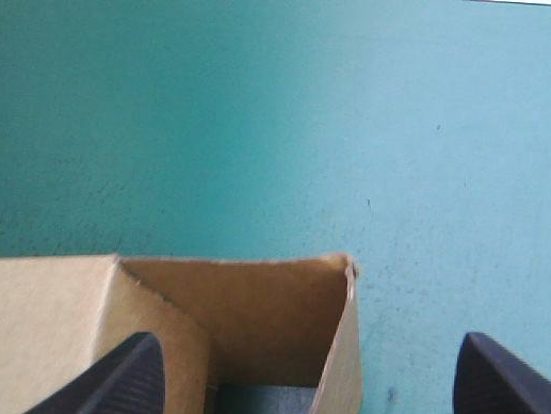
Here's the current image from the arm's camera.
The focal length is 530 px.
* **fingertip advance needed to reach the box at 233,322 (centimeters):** 15.2
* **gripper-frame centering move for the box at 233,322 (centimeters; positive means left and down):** [3.9, 7.7]
